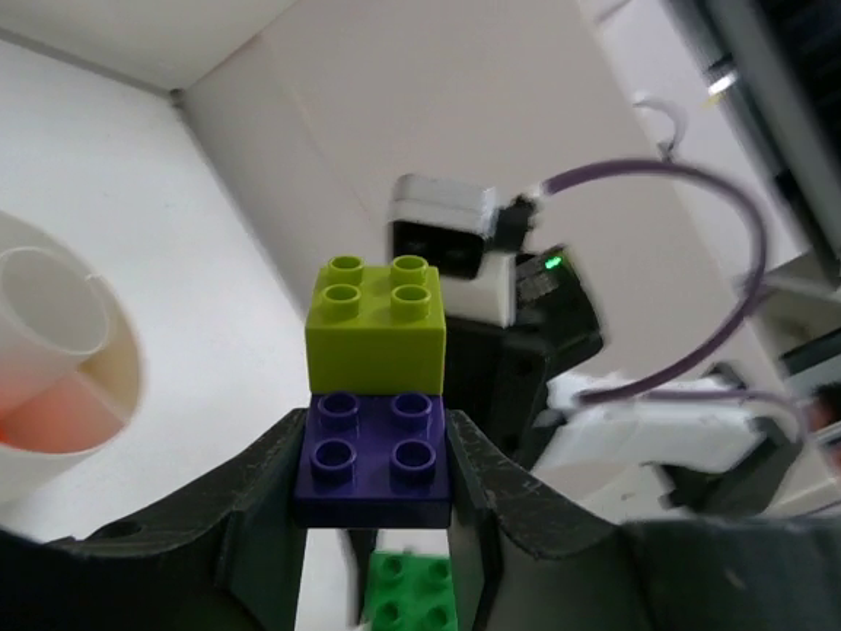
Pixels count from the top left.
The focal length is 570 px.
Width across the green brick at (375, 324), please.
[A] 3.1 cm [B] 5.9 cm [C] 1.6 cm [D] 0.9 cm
A
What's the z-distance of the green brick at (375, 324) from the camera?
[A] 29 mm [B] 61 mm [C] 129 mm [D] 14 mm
C
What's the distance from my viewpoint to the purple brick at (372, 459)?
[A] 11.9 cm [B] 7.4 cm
A
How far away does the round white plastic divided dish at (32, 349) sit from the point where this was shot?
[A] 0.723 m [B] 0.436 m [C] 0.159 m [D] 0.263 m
D
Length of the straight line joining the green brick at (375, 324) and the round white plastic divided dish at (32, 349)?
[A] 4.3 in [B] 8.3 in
B
